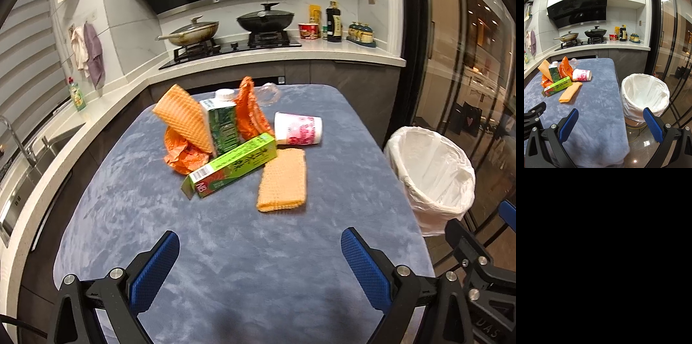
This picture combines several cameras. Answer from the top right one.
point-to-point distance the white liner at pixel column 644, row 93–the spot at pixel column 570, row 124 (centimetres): 50.7
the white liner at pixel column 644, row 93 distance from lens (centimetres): 49.6
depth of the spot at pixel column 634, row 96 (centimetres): 51.0
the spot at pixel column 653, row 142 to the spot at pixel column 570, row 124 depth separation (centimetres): 58.9
